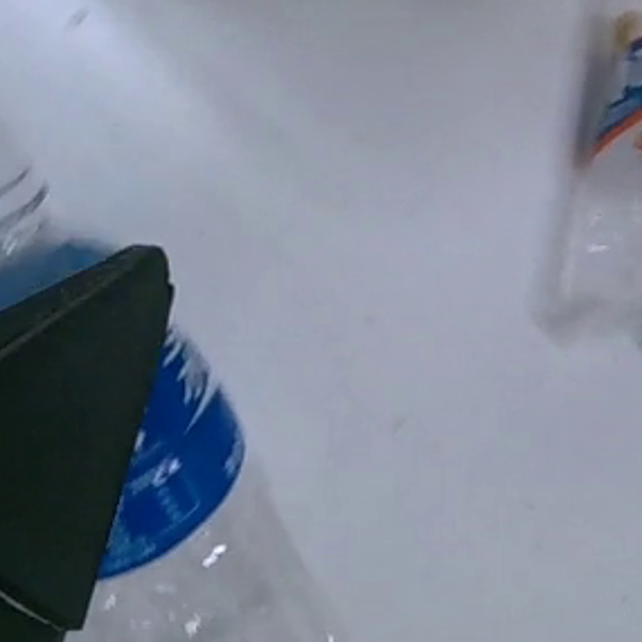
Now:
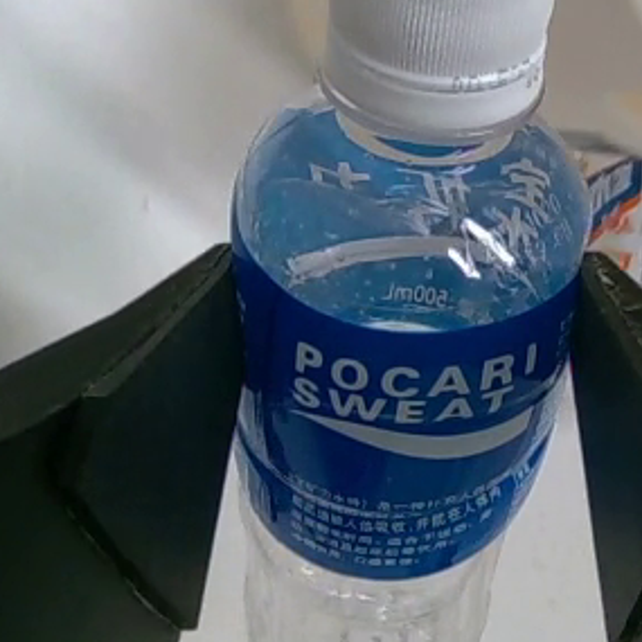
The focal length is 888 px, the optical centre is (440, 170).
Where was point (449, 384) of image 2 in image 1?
moved
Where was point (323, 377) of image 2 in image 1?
moved
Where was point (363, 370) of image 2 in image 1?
moved
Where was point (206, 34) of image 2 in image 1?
out of view
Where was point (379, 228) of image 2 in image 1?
moved
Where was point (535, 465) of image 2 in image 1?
moved
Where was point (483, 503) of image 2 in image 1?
moved
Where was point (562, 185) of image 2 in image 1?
moved
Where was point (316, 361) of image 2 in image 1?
moved
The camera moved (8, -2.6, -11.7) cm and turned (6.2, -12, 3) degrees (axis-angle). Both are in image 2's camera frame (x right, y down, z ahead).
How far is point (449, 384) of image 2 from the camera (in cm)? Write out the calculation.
Match in image 1: it moved, so can't triangulate
Estimated depth ≈ 12.3 cm
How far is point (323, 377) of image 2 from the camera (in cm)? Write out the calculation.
Match in image 1: it moved, so can't triangulate
Estimated depth ≈ 12.4 cm
